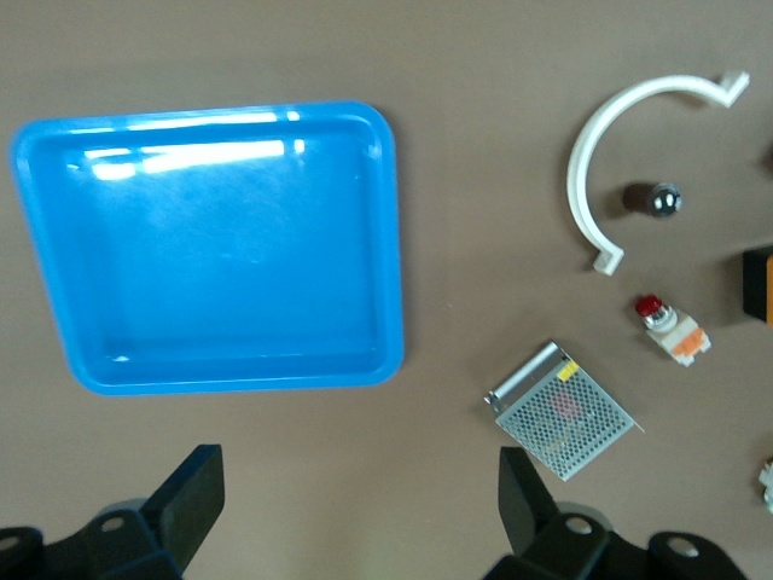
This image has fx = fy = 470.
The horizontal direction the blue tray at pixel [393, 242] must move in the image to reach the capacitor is right.
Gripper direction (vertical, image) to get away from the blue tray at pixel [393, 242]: down.
